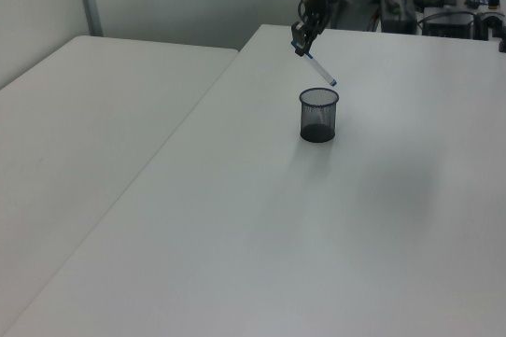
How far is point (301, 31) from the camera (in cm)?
121.7
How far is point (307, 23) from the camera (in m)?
1.224
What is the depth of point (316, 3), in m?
1.185
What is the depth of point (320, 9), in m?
1.194
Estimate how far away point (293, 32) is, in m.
1.240
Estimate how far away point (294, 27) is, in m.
1.223
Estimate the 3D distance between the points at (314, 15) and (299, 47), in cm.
9.7
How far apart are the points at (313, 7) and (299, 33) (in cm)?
6.1
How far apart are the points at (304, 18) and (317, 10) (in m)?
0.037
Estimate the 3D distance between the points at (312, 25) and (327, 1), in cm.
7.5
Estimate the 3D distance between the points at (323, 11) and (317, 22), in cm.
3.9
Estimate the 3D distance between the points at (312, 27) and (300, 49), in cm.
6.6
